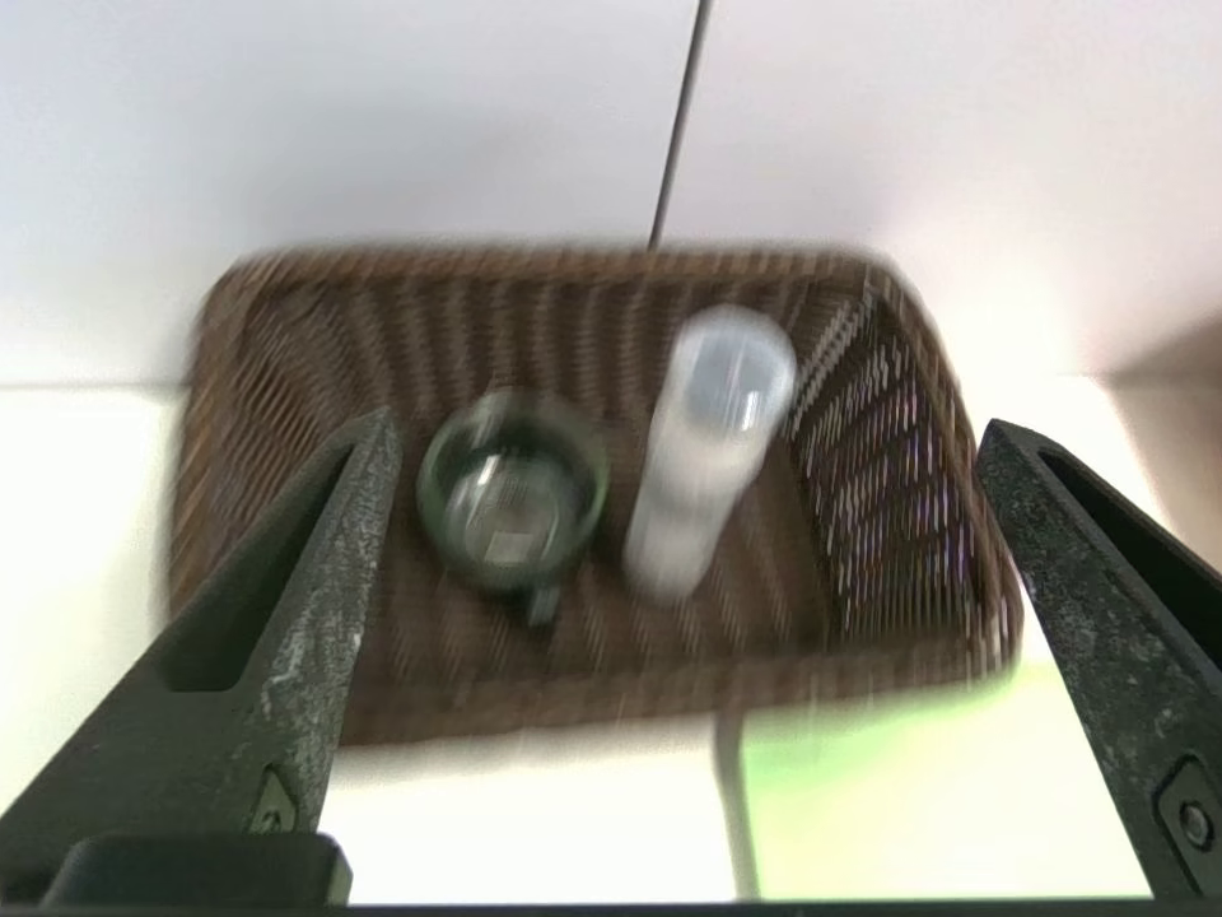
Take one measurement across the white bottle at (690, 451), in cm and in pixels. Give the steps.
Real size: about 3.8 cm
Edges: (648, 439), (757, 472)
Size in the image = sqrt((757 - 648)^2 + (472 - 439)^2) = 114 px
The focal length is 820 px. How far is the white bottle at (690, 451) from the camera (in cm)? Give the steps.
Depth = focal length * real size / size in the image = 820 * 3.8 / 114 = 27.3 cm
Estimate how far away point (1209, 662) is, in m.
0.08
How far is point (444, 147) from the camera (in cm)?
30.8
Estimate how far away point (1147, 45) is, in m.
0.30
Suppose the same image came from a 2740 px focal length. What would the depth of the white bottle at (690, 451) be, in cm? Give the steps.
Depth = focal length * real size / size in the image = 2740 * 3.8 / 114 = 91.3 cm
